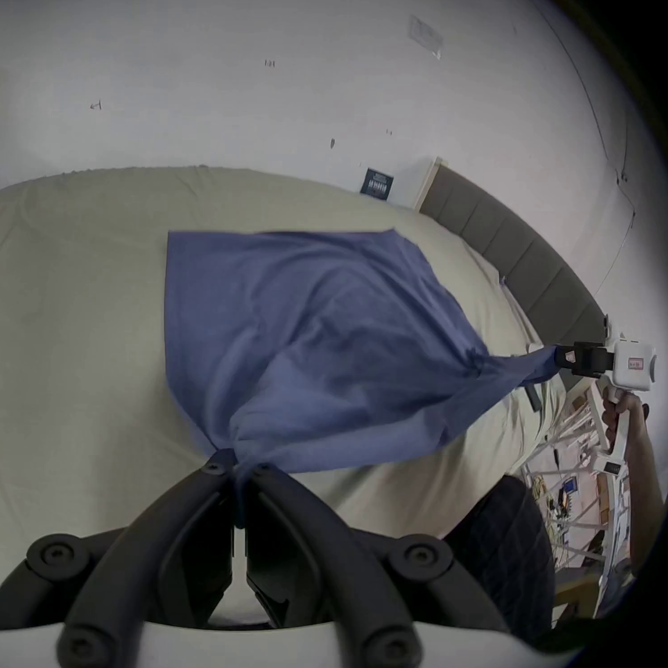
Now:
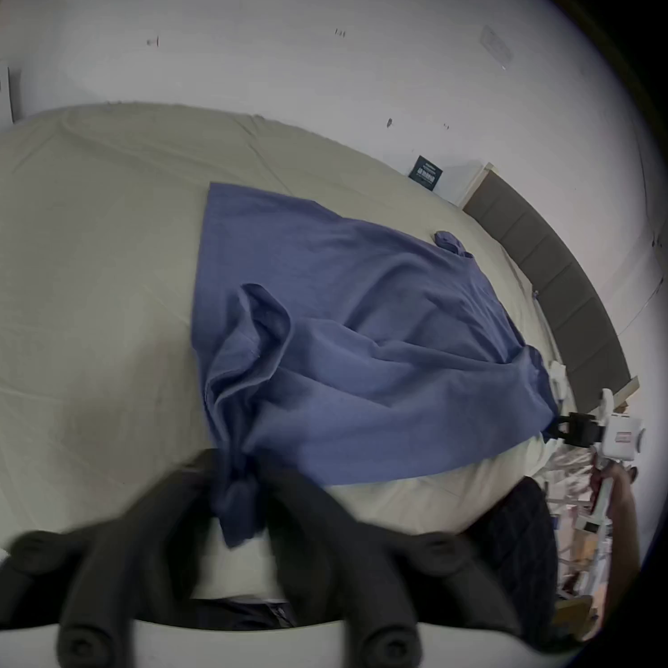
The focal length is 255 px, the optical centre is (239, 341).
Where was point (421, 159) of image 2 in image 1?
[370, 171]
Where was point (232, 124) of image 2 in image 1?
[176, 184]
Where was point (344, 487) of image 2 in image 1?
hidden
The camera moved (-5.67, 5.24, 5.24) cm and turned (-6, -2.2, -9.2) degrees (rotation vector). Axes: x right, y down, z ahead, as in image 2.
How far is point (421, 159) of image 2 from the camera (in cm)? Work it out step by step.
Match in image 1: (370, 171)
Lens distortion: too large to triangulate
Depth: about 78.6 cm
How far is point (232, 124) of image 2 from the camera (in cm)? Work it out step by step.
Match in image 1: (176, 184)
Lens distortion: too large to triangulate
Depth: about 50.7 cm
